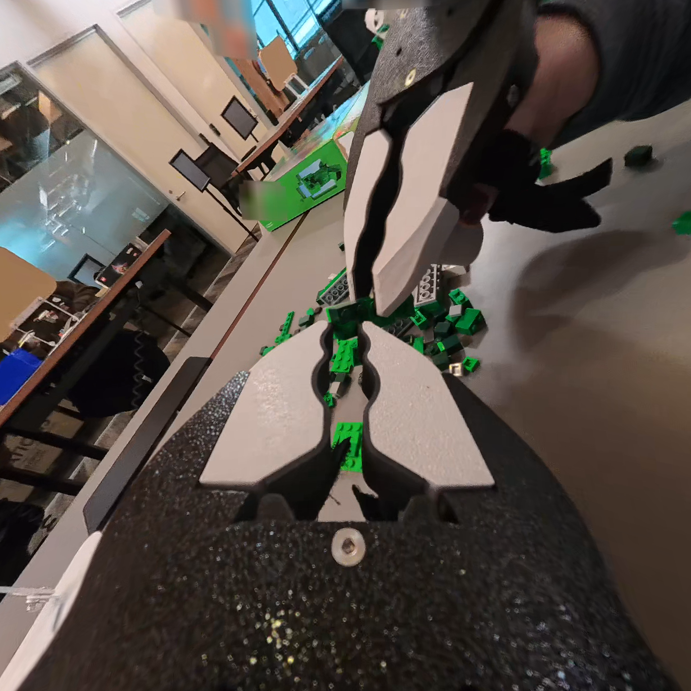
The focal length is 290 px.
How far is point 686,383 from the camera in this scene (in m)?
0.117

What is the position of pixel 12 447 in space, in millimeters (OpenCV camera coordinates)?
(-2993, 913, 2602)

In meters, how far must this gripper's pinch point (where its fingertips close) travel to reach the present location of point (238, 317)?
0.380

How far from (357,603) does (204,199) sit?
4675 millimetres

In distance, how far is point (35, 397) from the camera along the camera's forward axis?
3.922ft

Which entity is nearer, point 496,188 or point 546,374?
point 496,188

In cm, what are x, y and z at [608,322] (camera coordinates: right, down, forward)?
(13.3, -1.2, 14.7)

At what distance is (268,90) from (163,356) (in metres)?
2.957

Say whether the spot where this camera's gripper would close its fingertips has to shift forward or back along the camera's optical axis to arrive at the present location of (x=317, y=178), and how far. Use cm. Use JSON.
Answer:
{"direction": "forward", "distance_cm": 36.7}

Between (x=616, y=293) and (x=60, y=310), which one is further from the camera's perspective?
(x=60, y=310)

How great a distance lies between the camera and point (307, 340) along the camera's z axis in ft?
0.367

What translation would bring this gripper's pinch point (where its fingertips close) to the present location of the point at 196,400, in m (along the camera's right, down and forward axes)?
(-0.201, 0.083, 0.247)

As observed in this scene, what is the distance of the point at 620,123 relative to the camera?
21.6 centimetres

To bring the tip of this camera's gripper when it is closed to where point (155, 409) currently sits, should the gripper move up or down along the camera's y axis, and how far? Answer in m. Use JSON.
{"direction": "down", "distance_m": 0.112}

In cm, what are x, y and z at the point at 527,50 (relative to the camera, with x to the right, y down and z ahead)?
(6.1, -9.8, 9.7)

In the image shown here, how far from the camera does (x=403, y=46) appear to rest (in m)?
0.135

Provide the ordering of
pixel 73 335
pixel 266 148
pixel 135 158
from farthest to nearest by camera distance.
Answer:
1. pixel 135 158
2. pixel 266 148
3. pixel 73 335

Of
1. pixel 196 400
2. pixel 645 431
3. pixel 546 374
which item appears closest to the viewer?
pixel 645 431

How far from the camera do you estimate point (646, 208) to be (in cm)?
16.8

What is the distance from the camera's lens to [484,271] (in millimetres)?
214

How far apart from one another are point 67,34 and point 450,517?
501.1 cm

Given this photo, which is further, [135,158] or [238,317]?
[135,158]

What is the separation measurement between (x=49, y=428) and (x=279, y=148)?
4837 millimetres

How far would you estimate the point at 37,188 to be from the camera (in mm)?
2754

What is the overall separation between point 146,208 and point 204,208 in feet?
2.231

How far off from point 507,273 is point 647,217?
73 millimetres

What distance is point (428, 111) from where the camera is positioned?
12.0 centimetres
